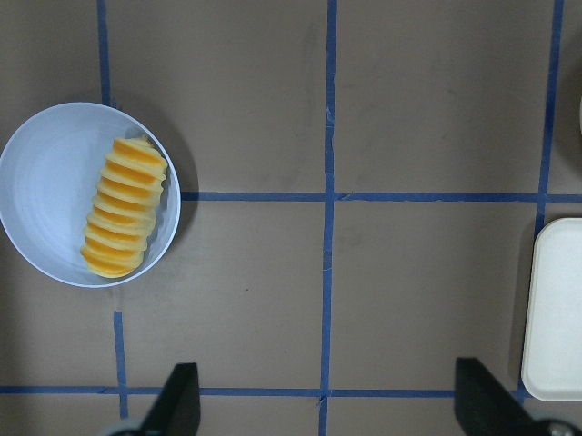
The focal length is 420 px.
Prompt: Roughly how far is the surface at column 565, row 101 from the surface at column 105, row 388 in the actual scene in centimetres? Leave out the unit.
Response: 62.6

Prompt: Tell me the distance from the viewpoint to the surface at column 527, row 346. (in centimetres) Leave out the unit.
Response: 49.8

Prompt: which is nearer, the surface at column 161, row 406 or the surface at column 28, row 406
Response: surface at column 161, row 406

